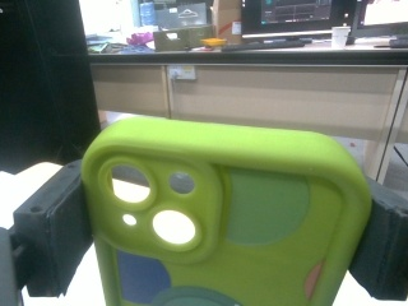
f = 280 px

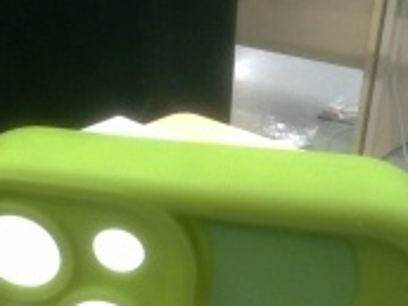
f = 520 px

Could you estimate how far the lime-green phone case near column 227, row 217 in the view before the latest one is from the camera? 8 centimetres.
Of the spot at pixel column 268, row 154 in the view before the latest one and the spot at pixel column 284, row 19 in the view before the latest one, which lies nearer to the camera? The spot at pixel column 268, row 154 in the view before the latest one.
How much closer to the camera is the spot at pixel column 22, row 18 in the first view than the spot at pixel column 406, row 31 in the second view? 41 centimetres.
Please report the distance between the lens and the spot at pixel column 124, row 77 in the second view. 154 centimetres.
